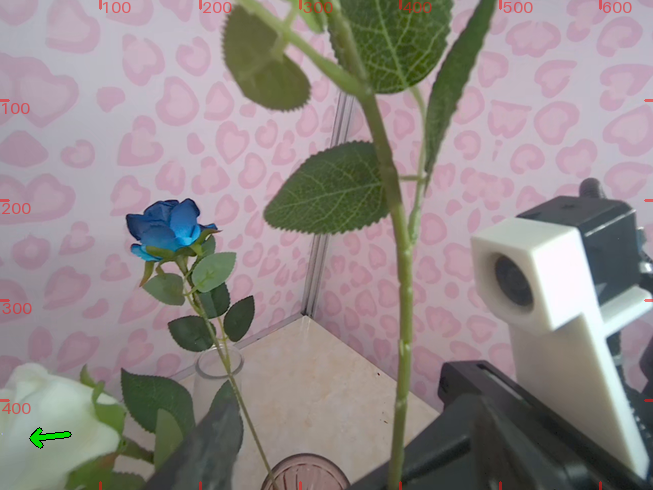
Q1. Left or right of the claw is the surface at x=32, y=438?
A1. Left!

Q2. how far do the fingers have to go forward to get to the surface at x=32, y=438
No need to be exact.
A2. I'd say 29 millimetres.

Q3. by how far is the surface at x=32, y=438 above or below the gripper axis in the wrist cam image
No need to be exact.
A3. That's 52 millimetres down, gripper frame.

